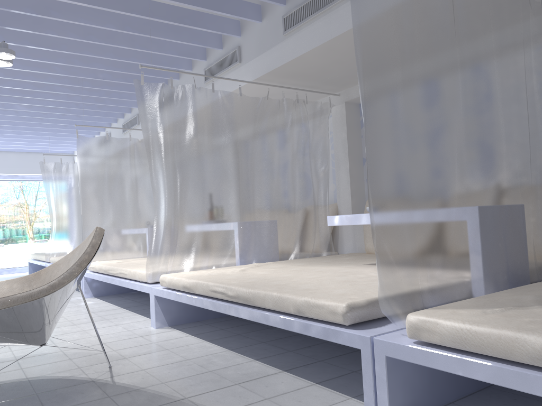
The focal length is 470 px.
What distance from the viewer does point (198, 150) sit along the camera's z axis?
3.75 m

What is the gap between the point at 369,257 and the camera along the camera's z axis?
3796 millimetres

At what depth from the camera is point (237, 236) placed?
389 cm

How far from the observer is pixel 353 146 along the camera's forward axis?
4.67 meters

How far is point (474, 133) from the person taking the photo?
213 centimetres

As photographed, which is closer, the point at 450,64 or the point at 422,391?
the point at 422,391

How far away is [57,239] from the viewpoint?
719 centimetres

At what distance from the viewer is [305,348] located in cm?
267

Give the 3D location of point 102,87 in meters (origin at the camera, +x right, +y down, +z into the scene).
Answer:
(-2.03, -1.39, 5.66)

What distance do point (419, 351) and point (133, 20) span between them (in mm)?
3731

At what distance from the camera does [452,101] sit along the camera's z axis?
2.04 metres

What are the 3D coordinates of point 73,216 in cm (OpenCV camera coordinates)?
(-310, 21, 736)

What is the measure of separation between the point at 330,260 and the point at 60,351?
2019mm

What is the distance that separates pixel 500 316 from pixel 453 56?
117 cm

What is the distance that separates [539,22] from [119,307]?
4026 mm

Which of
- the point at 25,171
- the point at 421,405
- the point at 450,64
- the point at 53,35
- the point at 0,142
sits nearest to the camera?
the point at 421,405

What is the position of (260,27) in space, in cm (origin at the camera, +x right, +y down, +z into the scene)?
(-9, -151, 405)

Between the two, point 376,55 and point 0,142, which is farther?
point 0,142

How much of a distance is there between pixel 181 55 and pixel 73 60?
3.71ft

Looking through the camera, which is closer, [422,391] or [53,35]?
[422,391]

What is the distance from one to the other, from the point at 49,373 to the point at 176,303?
1164 millimetres

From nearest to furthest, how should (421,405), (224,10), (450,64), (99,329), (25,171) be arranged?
(421,405), (450,64), (99,329), (224,10), (25,171)

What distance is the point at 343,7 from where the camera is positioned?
3.21 m
